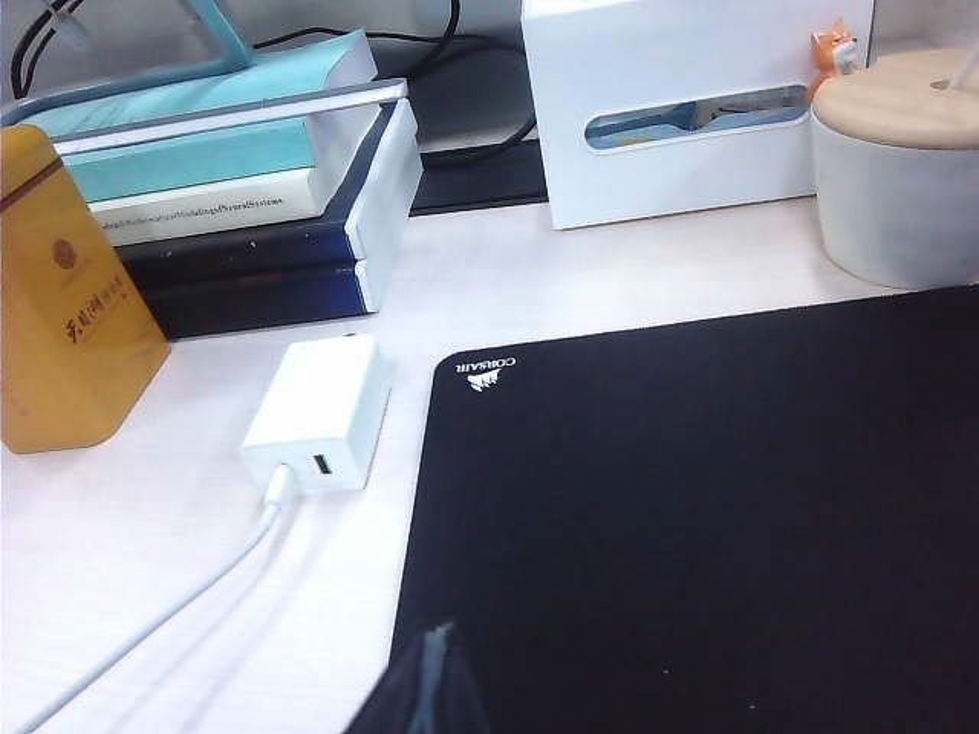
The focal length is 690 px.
[request] For the fingertips, which is closer: the charger @ (321, 412) or the yellow tin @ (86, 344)?
[reply] the charger
